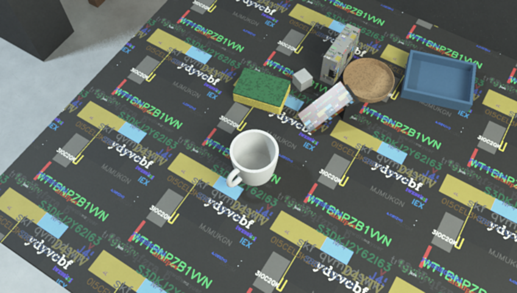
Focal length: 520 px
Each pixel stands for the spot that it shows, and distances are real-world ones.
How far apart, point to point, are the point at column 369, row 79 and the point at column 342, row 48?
4.0 inches

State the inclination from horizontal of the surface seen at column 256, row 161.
0°

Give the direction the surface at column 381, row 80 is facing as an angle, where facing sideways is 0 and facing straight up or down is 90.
90°

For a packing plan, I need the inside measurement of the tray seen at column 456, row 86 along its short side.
3.8 inches

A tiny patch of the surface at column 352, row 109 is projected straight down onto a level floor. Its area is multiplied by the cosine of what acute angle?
90°

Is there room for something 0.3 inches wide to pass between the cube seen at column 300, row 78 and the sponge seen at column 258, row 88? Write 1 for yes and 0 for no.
1

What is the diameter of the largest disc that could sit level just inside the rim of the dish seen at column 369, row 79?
4.1 inches

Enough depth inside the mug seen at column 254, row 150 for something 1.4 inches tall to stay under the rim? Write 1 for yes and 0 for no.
1

